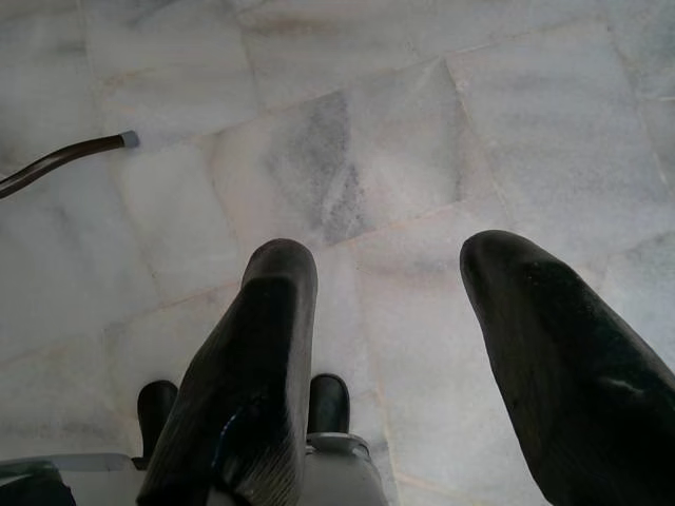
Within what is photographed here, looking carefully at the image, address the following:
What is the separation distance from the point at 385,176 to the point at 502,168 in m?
0.189

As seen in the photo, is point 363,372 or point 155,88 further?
point 155,88

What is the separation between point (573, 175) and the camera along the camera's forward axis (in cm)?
68.2

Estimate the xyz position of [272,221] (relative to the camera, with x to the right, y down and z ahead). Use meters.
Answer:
(-0.107, -0.044, 0.687)

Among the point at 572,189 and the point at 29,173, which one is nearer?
the point at 29,173

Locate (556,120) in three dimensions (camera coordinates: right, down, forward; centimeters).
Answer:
(35.6, -21.2, 69.7)

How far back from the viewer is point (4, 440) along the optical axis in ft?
2.167

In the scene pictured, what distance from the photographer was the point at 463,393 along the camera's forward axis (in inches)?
25.06

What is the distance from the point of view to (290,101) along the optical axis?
717 mm

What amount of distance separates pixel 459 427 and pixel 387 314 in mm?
195

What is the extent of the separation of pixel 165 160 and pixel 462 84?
51.4 centimetres

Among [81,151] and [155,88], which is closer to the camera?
[81,151]

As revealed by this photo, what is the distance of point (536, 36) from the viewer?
0.721 metres

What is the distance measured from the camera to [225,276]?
0.678m

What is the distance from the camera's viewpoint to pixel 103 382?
2.179 feet

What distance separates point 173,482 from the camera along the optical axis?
0.329 feet

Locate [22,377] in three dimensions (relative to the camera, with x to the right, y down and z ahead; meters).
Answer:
(-0.502, 0.203, 0.672)

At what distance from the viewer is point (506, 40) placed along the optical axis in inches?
28.36

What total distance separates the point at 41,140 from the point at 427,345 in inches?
28.99

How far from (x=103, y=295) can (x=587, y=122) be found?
2.742 ft

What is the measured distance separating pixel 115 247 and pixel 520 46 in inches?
29.69
